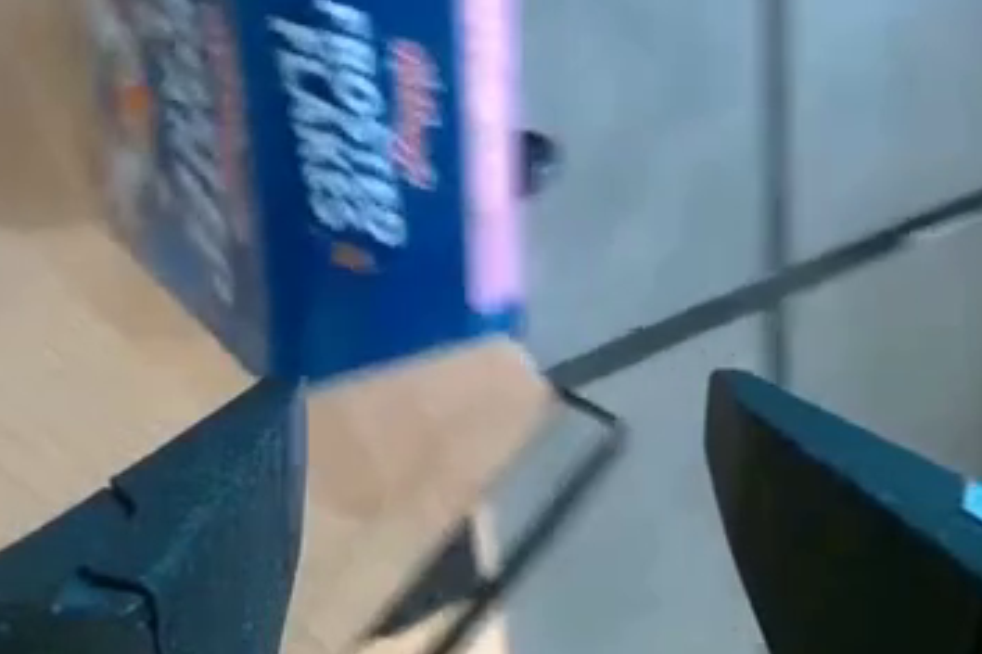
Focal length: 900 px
1. Distance between end-effector fingertips and the blue cereal box seen at (312, 98)?
The blue cereal box seen at (312, 98) sits 1.9 in from the gripper's fingertips.
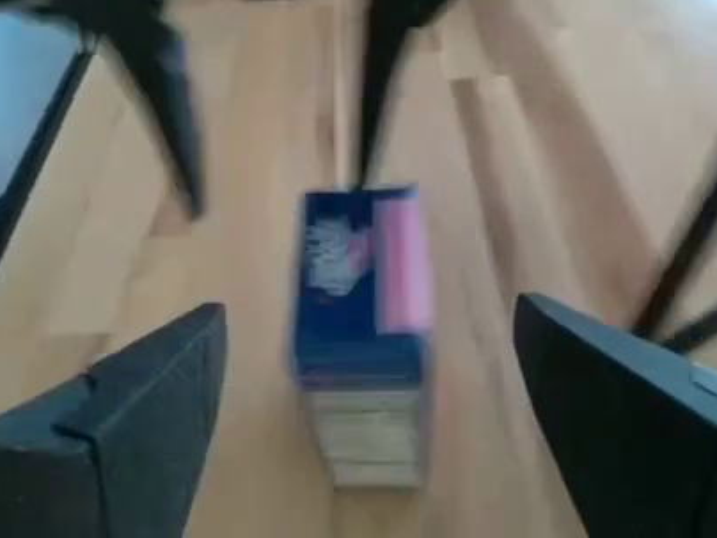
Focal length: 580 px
2. Distance between end-effector fingertips and the box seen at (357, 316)?
The box sits 2.7 in from the gripper's fingertips.
